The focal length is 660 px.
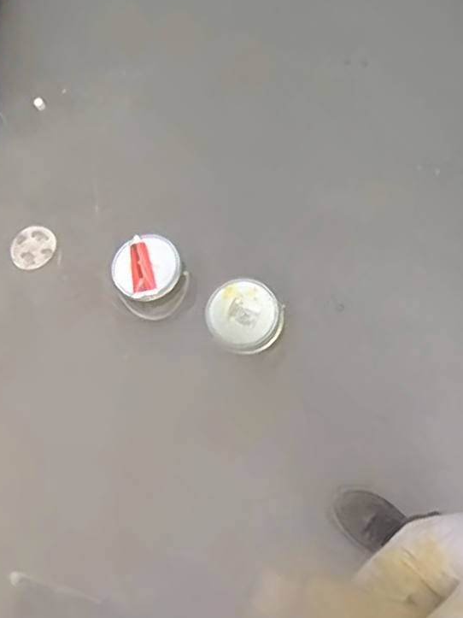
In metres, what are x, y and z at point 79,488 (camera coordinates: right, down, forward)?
(-0.379, 0.449, 1.667)

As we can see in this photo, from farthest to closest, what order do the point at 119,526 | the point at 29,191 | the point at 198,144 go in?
the point at 198,144 → the point at 29,191 → the point at 119,526

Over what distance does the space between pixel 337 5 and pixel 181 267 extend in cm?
101.9

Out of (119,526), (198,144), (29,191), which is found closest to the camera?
(119,526)

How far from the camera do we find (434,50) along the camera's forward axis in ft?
5.94

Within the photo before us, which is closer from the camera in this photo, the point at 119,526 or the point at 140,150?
the point at 119,526

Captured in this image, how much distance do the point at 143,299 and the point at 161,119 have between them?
0.82 meters

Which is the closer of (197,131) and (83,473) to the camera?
(83,473)

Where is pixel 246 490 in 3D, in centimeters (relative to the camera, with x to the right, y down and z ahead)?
(3.7, 45.2, 165.2)

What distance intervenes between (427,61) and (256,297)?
90.6cm

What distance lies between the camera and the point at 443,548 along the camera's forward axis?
32.6 cm

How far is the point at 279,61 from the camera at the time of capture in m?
2.00

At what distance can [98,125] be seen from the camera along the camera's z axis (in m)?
1.85

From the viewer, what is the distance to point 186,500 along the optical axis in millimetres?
1655

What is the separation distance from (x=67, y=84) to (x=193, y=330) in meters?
0.85

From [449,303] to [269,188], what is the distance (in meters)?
0.60

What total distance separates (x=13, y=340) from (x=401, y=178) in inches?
43.27

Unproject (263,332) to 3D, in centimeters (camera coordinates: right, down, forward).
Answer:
(6.7, 5.0, 138.4)

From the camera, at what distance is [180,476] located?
165.4cm

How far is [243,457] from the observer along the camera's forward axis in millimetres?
1689

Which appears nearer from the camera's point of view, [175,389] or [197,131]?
[175,389]

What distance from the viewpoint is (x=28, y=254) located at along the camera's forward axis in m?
1.75

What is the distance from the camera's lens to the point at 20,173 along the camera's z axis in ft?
6.04
